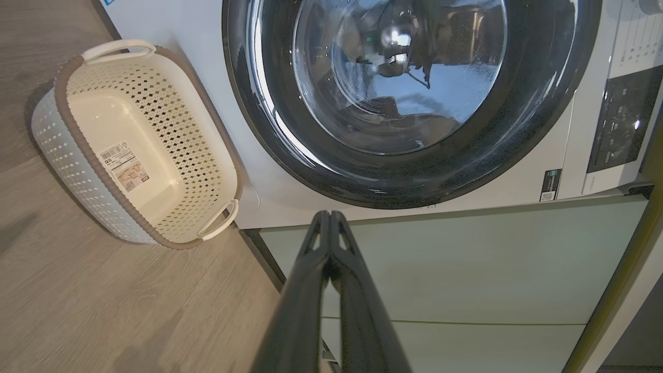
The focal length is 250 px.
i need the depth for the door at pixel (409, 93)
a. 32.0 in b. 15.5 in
b

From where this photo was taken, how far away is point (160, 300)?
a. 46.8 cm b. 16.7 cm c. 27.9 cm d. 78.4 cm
a

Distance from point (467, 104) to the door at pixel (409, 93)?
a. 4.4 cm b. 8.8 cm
b

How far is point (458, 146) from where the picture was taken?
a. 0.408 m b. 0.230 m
a

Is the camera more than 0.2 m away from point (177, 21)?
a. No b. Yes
b

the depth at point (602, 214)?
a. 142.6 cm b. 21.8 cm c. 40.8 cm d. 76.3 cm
c

